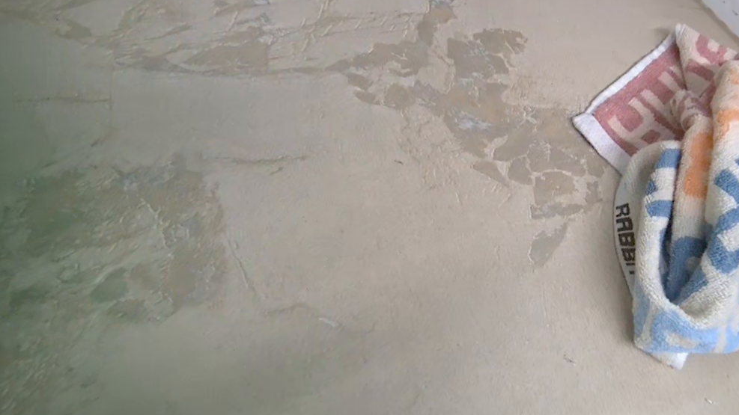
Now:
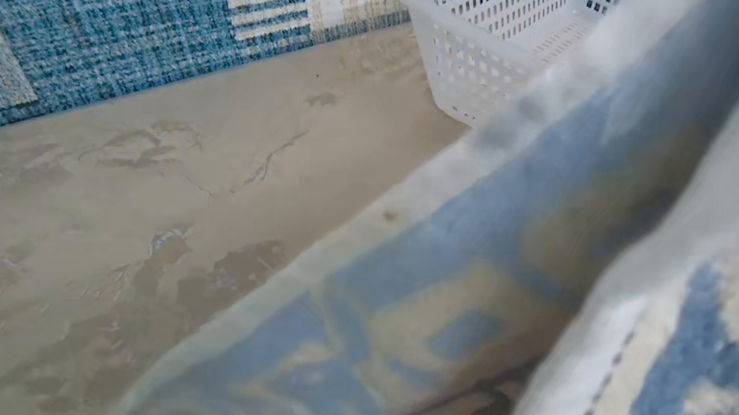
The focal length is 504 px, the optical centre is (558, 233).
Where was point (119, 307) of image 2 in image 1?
[406, 43]
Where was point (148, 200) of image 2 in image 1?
out of view
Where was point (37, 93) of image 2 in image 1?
out of view
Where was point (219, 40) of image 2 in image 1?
out of view
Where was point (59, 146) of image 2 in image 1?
out of view
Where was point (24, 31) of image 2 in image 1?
out of view
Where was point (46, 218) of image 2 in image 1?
out of view
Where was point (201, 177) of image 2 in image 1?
out of view
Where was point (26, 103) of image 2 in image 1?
out of view
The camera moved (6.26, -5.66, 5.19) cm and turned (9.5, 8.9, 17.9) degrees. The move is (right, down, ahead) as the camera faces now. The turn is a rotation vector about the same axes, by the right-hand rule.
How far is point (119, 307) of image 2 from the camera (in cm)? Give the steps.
Match in image 1: (406, 43)
Lens distortion: small, but non-square pixels can throw off triangulation
Depth: about 26.9 cm
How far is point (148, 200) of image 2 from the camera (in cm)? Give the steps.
Match in image 1: out of view, so can't triangulate
Depth: about 31.8 cm
